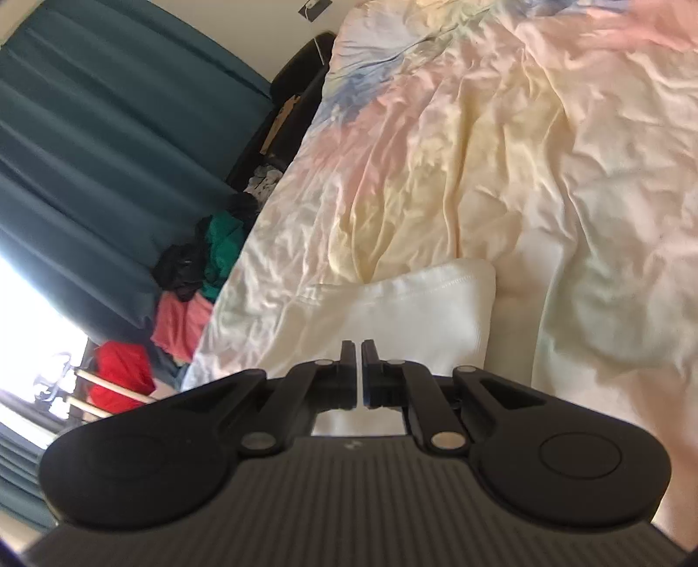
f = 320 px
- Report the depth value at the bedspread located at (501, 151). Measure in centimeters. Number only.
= 27.7
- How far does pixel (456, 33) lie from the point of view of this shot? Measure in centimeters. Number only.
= 44.7
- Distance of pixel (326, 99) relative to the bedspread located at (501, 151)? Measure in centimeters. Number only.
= 60.2
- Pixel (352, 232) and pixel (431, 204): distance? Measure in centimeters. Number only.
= 11.4
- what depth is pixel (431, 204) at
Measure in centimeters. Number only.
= 32.4
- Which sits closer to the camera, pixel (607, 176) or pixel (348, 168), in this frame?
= pixel (607, 176)
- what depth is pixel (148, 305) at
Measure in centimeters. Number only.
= 130.7
